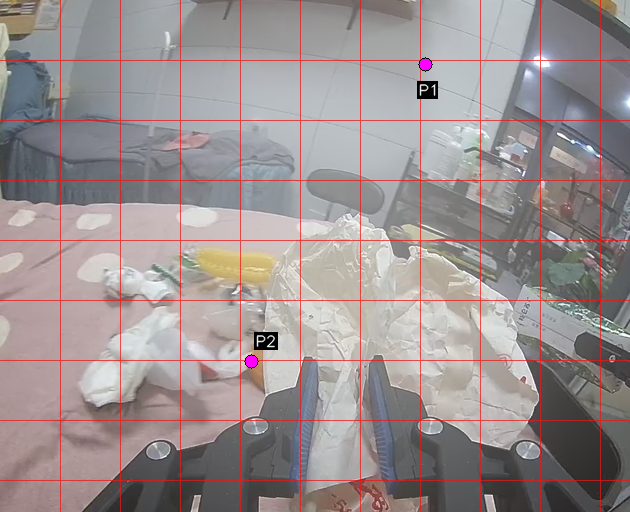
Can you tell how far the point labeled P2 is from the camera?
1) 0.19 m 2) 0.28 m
2
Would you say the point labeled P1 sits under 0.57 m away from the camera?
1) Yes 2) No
2
